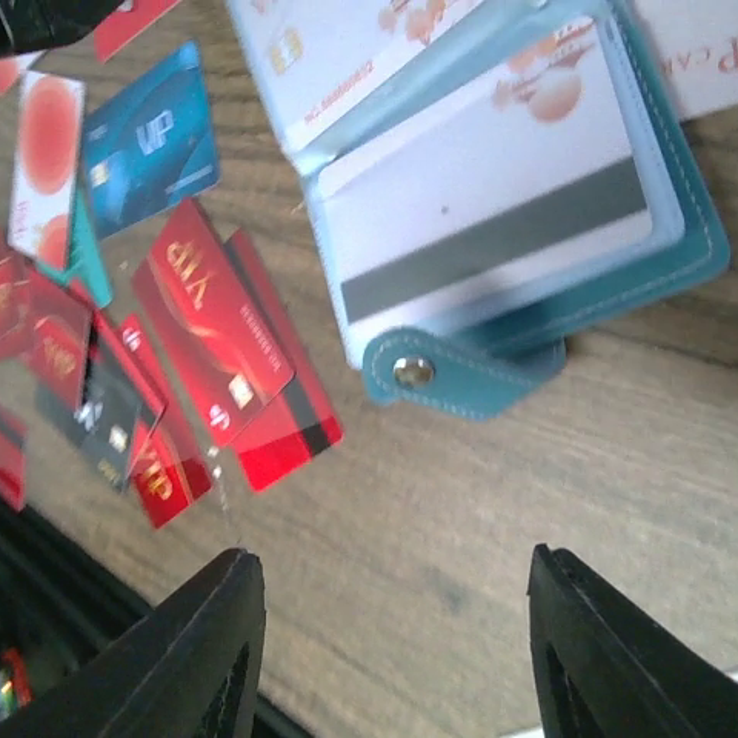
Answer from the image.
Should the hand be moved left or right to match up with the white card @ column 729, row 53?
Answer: I'd say right.
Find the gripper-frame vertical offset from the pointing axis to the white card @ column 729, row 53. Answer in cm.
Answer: Move 7.9 centimetres up.
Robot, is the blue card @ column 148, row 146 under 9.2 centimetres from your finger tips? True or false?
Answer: false
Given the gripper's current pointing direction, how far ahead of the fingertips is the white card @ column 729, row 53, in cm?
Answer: I'd say 7.2 centimetres.
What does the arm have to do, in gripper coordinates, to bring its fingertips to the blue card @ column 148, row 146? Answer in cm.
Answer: Move 10.0 centimetres left, 5.1 centimetres up and 18.3 centimetres forward.
